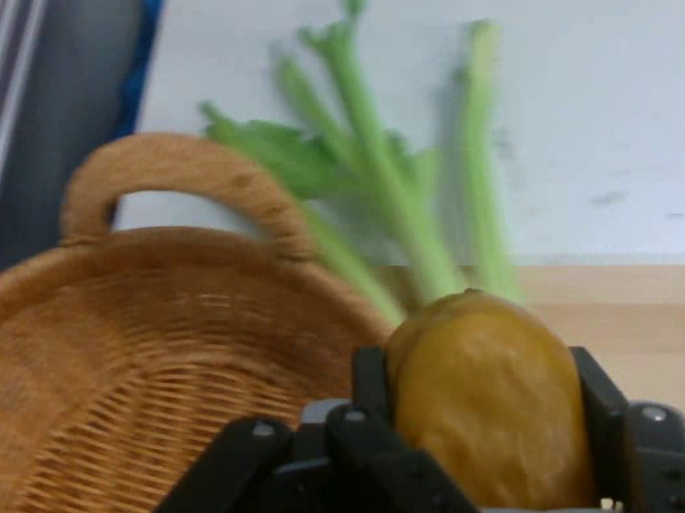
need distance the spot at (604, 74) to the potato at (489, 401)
346 millimetres
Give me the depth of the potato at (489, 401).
150 millimetres
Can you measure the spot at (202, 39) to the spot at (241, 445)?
404 millimetres
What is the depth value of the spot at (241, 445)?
127 millimetres
